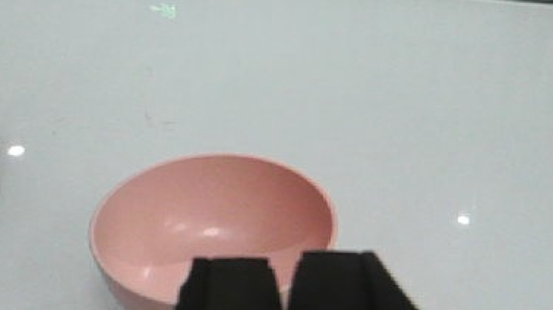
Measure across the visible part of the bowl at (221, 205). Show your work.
Physical size ≈ 13.4 cm
Opposite edges: (98, 263), (328, 199)
Apparent size = √((328 − 98)² + (263 − 199)²) = 239 px
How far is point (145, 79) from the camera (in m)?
0.678
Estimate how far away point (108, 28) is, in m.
0.787
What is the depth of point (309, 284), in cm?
10.7
